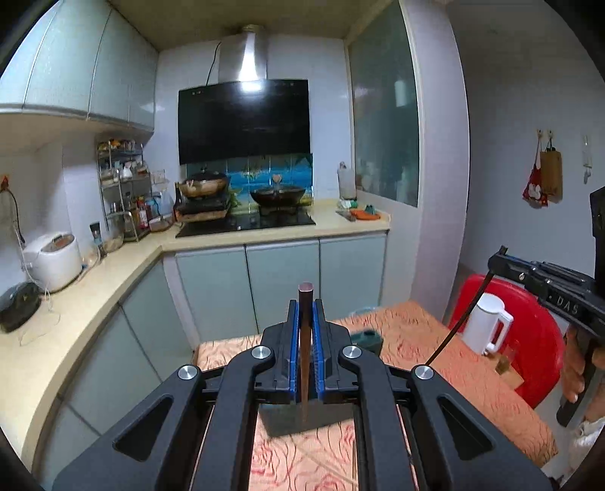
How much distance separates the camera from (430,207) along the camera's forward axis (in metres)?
0.896

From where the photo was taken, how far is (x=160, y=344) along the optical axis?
0.858m

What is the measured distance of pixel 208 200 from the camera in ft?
3.830

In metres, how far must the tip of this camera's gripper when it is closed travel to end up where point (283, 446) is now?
0.346

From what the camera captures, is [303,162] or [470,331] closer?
[470,331]

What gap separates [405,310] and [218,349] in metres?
0.544

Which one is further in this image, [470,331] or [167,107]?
[167,107]

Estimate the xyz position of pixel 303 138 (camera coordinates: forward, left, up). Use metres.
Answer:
(1.369, -0.006, 0.719)

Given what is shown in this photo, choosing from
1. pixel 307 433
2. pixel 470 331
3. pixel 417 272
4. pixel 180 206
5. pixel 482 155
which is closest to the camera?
pixel 307 433

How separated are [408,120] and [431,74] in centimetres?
26.3

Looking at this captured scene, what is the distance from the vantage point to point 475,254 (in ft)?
6.221

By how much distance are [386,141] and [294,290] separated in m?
0.949

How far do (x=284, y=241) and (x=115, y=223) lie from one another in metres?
0.988

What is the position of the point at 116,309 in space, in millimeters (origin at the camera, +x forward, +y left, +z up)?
(582, 624, -199)

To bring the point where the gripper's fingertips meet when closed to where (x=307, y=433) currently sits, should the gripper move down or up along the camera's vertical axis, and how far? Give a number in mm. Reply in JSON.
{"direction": "down", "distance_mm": 290}

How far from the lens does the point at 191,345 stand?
1247mm

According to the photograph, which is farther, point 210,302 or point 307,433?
point 210,302

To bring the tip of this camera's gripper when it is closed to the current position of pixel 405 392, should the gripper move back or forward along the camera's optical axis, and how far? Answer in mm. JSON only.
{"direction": "back", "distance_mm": 72}

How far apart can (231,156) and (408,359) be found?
138.8cm

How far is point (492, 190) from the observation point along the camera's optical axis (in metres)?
1.566

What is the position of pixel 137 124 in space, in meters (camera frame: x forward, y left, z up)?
(0.991, 0.993, 0.765)

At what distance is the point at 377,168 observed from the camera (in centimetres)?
126.4

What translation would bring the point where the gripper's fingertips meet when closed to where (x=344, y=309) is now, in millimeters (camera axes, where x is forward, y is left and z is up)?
(1208, -250, -311)

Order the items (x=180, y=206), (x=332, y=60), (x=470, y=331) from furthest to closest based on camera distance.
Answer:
(x=332, y=60), (x=180, y=206), (x=470, y=331)

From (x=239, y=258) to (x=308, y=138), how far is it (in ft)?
2.881

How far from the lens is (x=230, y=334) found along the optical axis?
1.262m

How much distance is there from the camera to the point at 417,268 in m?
0.995
